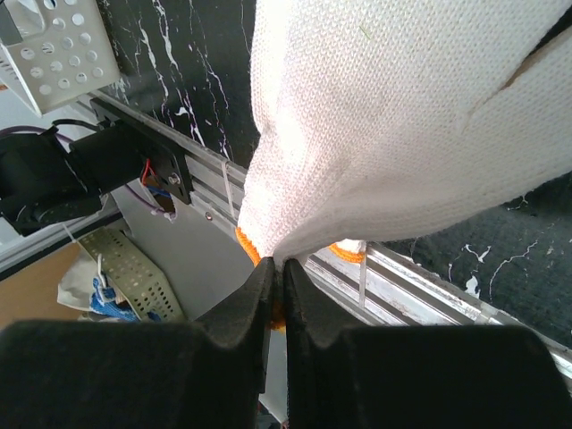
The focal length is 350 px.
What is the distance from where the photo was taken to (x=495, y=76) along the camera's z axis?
111 mm

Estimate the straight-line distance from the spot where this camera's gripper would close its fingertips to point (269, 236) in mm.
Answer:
13

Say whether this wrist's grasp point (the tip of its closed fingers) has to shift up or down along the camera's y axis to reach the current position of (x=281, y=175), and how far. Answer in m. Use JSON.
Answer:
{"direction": "up", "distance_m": 0.038}

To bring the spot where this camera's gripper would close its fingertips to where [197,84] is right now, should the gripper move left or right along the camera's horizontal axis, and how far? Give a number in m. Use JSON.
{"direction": "left", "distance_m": 0.062}

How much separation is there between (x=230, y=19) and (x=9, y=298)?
2.453 ft

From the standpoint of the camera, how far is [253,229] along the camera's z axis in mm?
155

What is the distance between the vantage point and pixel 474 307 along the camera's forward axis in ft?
0.574

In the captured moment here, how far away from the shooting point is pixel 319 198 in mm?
141

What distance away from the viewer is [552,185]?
0.395ft

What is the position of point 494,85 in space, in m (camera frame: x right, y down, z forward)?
(0.067, -0.043, 0.112)

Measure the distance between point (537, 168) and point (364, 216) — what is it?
0.190 feet

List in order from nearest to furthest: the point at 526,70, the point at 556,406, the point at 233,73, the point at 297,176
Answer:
the point at 556,406 < the point at 526,70 < the point at 297,176 < the point at 233,73

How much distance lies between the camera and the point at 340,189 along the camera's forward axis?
0.139 metres

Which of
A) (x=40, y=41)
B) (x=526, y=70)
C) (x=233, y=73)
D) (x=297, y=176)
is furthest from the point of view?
(x=40, y=41)

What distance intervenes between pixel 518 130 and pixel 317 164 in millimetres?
70

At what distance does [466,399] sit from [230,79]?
0.734 ft

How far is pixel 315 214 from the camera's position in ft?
0.457

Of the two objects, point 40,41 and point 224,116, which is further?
point 40,41

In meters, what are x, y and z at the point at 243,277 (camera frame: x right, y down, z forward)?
(-0.048, 0.065, 0.388)

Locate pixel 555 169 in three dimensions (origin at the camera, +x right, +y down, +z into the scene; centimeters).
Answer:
(8.6, -1.6, 11.0)

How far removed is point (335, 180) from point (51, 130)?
353mm

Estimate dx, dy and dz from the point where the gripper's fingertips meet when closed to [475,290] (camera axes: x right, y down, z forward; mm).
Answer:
(94, 16, 20)

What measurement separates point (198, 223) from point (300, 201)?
0.279m

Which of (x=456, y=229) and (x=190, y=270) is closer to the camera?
(x=456, y=229)

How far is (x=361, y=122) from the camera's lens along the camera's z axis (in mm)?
136

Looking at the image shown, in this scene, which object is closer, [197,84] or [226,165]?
[197,84]

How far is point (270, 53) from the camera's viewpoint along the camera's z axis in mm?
158
